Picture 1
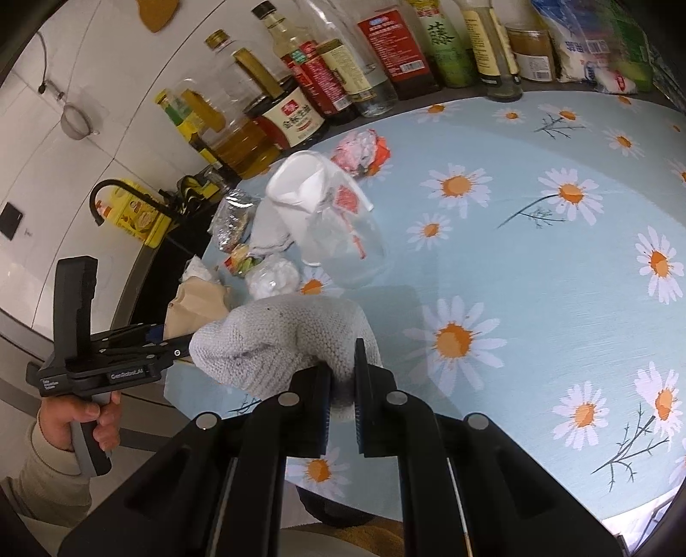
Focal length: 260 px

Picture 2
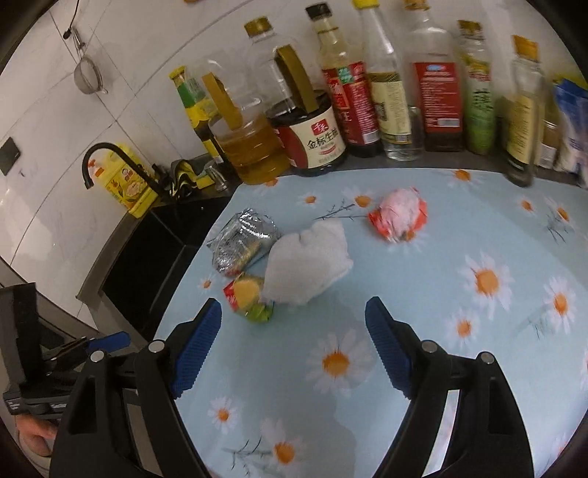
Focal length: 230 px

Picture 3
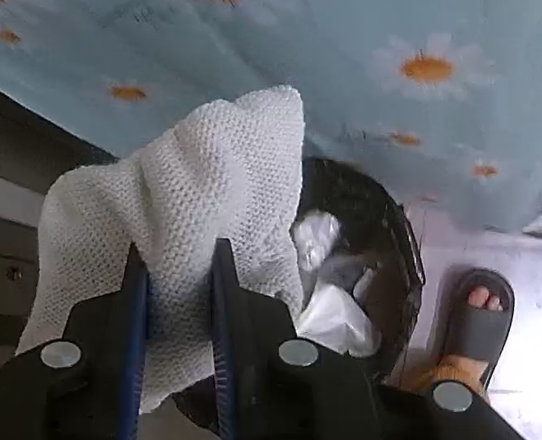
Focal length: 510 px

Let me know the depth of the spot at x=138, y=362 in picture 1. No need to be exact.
approx. 143 mm
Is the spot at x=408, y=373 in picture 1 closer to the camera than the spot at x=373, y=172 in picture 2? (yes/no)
yes
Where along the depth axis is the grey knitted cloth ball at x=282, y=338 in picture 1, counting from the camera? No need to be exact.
approx. 102 mm
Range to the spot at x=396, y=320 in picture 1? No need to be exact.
approx. 184 mm
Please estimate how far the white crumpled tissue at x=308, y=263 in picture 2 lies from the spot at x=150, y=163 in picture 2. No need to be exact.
approx. 749 mm
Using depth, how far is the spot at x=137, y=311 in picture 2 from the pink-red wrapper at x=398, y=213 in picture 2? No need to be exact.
approx. 748 mm
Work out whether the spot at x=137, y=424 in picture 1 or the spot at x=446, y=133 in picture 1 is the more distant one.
the spot at x=137, y=424 in picture 1
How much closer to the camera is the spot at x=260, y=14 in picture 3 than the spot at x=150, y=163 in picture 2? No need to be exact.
476 mm
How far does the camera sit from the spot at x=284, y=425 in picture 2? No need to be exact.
approx. 153 mm
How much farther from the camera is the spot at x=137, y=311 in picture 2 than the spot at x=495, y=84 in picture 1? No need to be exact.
378 mm
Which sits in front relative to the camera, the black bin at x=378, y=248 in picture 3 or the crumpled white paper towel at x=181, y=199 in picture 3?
the crumpled white paper towel
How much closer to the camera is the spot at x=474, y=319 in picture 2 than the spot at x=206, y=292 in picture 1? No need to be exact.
85 mm
